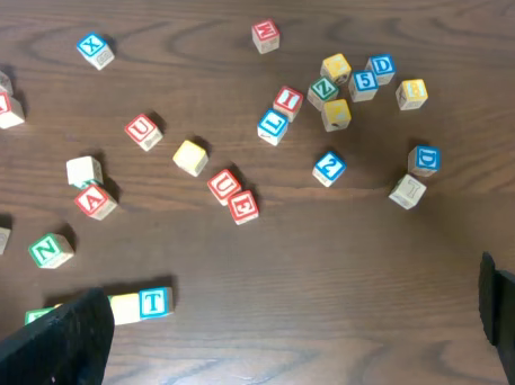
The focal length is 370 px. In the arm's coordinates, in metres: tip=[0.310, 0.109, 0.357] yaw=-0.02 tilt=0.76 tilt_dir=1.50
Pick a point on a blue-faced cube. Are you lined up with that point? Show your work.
Blue-faced cube: pixel (329, 169)
Going straight down, the gripper lands at: (276, 308)
Error right in the picture ≈ 0.063 m
Error up in the picture ≈ 0.166 m
Picture right, in the arm's axes = (cos(yaw), sin(yaw)) = (cos(-0.02), sin(-0.02)) = (1.000, -0.020)
Picture up, in the arm's axes = (-sin(yaw), cos(yaw)) = (0.020, 1.000)
Move = error right × picture right + error up × picture up = 0.063 × (1.000, -0.020) + 0.166 × (0.020, 1.000) = (0.066, 0.165) m
Goal = tip + move = (0.310, 0.109) + (0.066, 0.165) = (0.376, 0.274) m
Length of the move = √(0.066² + 0.165²) = 0.178 m
Lined up (within 0.02 m)? 0.178 ≥ 0.02, so no
